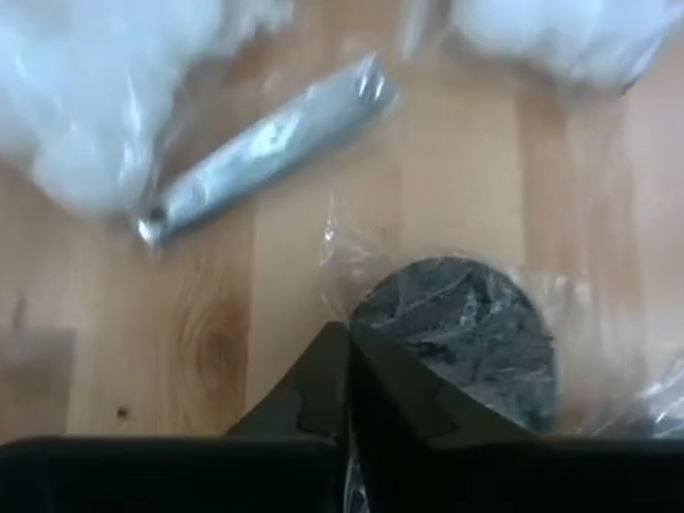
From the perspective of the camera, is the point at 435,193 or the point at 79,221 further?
the point at 435,193

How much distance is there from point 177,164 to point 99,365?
56 millimetres

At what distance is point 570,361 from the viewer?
5.97 inches

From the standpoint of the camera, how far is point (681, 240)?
175 millimetres

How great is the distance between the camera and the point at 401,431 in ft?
0.220

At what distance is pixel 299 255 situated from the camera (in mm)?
131

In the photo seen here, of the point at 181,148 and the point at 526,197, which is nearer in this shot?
the point at 181,148

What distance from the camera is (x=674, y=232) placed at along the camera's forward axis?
175mm

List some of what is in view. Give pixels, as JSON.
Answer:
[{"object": "clear wrapper", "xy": [465, 335]}]

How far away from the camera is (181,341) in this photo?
117 mm

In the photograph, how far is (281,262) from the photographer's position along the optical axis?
0.422 ft

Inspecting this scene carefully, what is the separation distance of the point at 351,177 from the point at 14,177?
91 mm

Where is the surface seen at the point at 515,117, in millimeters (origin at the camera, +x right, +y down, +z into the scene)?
(59, -48, 163)

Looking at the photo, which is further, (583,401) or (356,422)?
(583,401)

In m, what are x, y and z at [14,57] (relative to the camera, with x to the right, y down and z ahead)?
(-0.068, -0.041, 0.091)

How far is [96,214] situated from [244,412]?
0.201 ft

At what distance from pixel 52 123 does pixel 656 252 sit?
19.1cm

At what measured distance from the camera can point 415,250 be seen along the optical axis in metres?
0.142
